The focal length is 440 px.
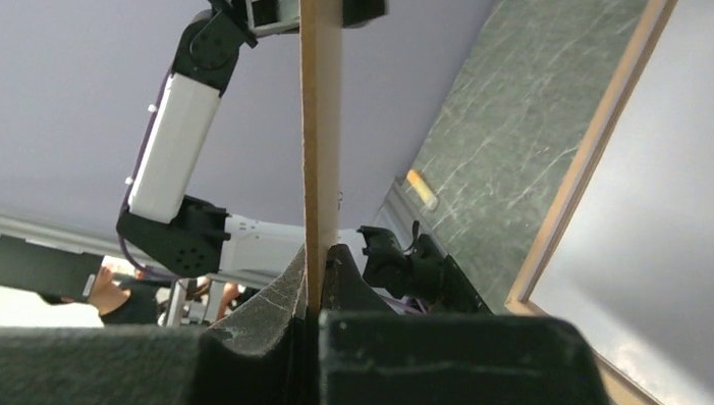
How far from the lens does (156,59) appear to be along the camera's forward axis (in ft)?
2.390

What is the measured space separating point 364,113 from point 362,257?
13.19 inches

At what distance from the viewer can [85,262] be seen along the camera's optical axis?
1402mm

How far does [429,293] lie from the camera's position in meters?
0.669

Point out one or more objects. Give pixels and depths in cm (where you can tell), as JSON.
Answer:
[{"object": "thin board", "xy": [320, 104]}, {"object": "short orange stick", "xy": [422, 189], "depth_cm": 81.6}]

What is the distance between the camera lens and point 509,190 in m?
0.621

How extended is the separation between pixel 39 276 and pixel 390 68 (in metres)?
1.219

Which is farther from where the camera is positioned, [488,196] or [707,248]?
[488,196]

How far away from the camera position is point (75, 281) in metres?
1.356

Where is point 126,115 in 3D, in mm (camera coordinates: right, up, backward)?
(-405, 152, -759)

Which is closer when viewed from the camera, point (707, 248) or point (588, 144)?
point (707, 248)

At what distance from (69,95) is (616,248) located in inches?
32.60

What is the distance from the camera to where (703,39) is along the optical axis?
1.404 feet

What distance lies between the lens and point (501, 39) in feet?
2.415

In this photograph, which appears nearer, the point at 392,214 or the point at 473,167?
the point at 473,167

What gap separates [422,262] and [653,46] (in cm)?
39.6

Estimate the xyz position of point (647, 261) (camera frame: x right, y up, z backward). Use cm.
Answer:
(27.2, -5.5, -42.0)

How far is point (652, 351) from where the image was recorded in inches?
15.55
